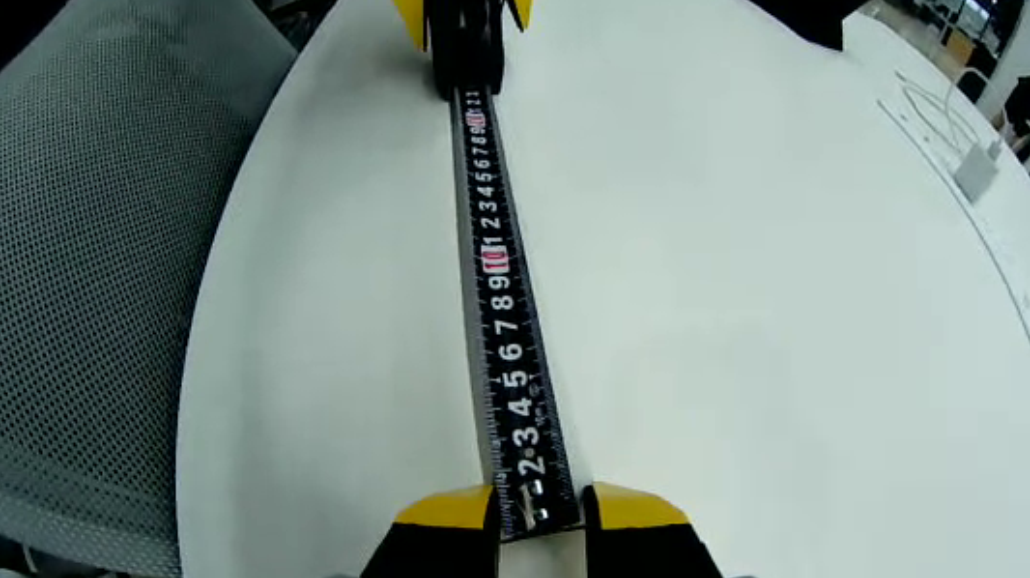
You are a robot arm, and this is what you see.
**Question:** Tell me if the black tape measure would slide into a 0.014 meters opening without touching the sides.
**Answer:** No.

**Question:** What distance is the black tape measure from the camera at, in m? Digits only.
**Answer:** 0.137

